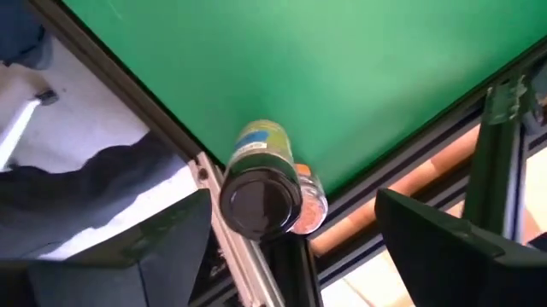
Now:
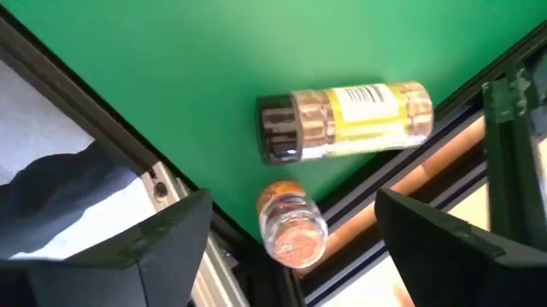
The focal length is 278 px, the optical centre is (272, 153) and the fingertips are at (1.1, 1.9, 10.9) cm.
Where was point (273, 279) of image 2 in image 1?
[290, 252]
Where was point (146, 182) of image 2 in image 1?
[192, 167]
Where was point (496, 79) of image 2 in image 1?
[500, 84]
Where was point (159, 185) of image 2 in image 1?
[202, 170]
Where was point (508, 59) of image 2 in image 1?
[517, 65]
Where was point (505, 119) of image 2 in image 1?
[497, 122]
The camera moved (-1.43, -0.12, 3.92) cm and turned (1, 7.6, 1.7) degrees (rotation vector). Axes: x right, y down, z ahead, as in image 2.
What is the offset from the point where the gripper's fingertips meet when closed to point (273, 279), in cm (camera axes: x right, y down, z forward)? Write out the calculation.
Match in image 1: (290, 252)
Lens distortion: small
Without the rotation = (290, 252) rotated by (-1, -7.6, -1.7) degrees = (256, 257)
Disparity in y = 257 - 279 = -22 px
Pixels from centre = 257 - 153 = 104 px
Depth = (focal length · move down - pixels from centre · move ahead) / disparity = (278 · (-0.12) - 104 · 3.92) / (-22) = (-33.36 - 407.68) / (-22) = -441.04 / (-22) = 20.0 cm
Right of the camera = (x - centre x) · depth / focal length = (273 - 272) · 20.0 / 278 = 0.1 cm
Down from the camera = (y - centre y) · depth / focal length = (279 - 153) · 20.0 / 278 = 9.1 cm
From the fingertips = (right, down, depth) - fingertips = (0.1, 9.1, 20.0) - (1.1, 1.9, 10.9) = (-1.0, 7.2, 9.1) cm
If I closed now, would that point be between the fingertips? no
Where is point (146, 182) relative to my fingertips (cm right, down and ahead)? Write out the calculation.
Match in image 1: (192, 167)
Lens distortion: small
Without the rotation = (192, 167) rotated by (-1, -7.6, -1.7) degrees = (151, 176)
Disparity in y = 176 - 182 = -6 px, too small to triangulate
Depth by eye ≈ 19.9 cm
Right of the camera = (x - centre x) · depth / focal length = (146 - 272) · 19.9 / 278 = -9.0 cm
Down from the camera = (y - centre y) · depth / focal length = (182 - 153) · 19.9 / 278 = 2.1 cm
From the fingertips = (right, down, depth) - fingertips = (-9.0, 2.1, 19.9) - (1.1, 1.9, 10.9) = (-10.1, 0.2, 9.0) cm
If I closed now, would that point be between the fingertips? no
